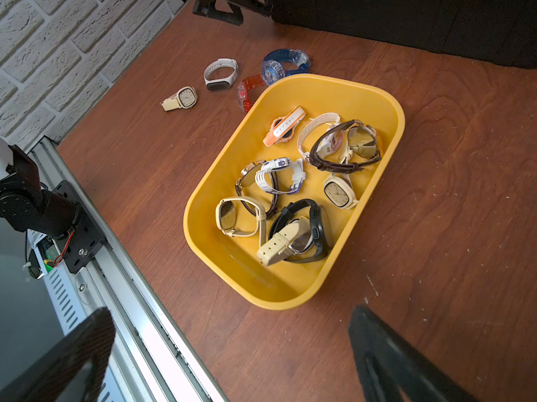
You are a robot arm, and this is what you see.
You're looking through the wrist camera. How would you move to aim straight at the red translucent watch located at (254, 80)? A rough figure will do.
Right 3 cm, up 6 cm
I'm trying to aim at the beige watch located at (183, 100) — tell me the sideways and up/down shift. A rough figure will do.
Left 10 cm, up 2 cm
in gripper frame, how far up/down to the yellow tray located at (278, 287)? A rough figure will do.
Down 12 cm
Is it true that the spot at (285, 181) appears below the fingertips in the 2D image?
No
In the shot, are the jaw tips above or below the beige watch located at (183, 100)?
Below
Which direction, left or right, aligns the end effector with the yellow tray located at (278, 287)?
Right
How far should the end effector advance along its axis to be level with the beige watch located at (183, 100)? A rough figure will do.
41 cm
